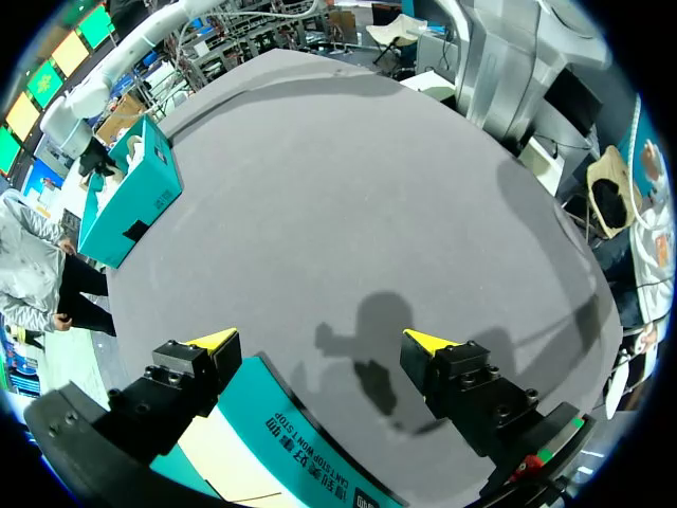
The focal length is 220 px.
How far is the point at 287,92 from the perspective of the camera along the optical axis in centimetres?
49.4

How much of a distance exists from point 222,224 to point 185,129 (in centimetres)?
48.0

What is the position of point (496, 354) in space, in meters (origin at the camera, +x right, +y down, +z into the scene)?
(0.240, 0.146, 0.234)

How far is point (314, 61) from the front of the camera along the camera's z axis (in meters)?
0.557

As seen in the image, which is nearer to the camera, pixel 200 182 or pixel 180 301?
pixel 180 301

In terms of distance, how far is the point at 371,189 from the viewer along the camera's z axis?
1.139ft

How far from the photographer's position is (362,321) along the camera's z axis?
0.934 feet

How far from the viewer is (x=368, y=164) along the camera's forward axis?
14.40 inches

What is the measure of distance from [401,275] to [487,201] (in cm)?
21.0

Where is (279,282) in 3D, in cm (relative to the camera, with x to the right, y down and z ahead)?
(-7.5, 4.2, 31.9)

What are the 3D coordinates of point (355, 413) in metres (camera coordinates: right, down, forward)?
(0.033, 0.213, 0.242)

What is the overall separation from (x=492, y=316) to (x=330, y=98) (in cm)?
56.0

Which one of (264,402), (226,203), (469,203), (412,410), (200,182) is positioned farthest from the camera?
(200,182)

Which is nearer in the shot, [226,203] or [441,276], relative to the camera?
[441,276]

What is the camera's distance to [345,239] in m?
0.326

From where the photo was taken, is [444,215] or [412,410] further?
[444,215]

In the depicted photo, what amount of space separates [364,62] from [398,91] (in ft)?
6.478

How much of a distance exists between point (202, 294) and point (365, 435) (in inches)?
13.18

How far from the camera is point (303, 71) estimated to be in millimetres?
536

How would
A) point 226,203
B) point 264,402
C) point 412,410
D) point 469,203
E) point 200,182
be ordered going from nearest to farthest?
point 264,402, point 412,410, point 469,203, point 226,203, point 200,182

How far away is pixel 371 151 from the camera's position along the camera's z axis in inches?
14.74

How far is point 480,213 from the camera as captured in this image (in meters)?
0.306

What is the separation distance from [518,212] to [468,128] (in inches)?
8.57
